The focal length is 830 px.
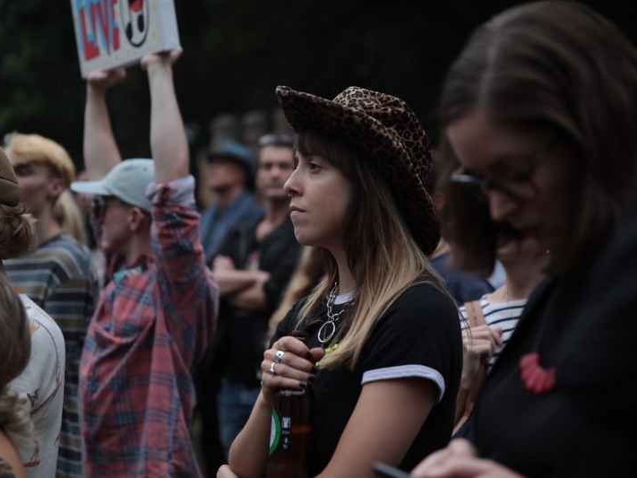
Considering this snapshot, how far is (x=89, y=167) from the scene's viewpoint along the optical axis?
4.69 metres

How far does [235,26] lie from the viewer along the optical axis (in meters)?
11.2

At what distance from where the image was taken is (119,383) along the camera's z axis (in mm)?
3846

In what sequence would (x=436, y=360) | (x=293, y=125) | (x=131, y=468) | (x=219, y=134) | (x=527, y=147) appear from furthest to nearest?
(x=219, y=134) > (x=131, y=468) > (x=293, y=125) > (x=436, y=360) > (x=527, y=147)

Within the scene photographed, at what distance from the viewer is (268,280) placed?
572 centimetres

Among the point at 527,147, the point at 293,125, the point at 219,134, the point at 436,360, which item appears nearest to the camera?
the point at 527,147

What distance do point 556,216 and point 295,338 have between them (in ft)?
3.26

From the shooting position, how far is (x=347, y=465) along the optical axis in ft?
7.36

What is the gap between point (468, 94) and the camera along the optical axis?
63.7 inches

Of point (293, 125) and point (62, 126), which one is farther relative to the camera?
point (62, 126)

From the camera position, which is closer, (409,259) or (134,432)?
(409,259)

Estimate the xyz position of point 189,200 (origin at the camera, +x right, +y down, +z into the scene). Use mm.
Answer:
(-596, -178, 3834)

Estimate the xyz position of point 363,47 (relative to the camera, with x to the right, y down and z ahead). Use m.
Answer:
(0.58, -2.50, 10.83)

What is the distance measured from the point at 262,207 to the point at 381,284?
5798 mm

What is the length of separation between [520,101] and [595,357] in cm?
49

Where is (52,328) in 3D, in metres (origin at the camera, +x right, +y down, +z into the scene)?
(-0.90, 0.30, 2.80)

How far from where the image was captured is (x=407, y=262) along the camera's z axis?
102 inches

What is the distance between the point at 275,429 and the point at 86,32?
2.89 meters

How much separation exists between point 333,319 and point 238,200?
5342mm

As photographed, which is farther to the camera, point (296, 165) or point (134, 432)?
point (134, 432)

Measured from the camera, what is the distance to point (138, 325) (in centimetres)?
390

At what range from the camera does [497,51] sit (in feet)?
5.22

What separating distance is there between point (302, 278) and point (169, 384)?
1345mm
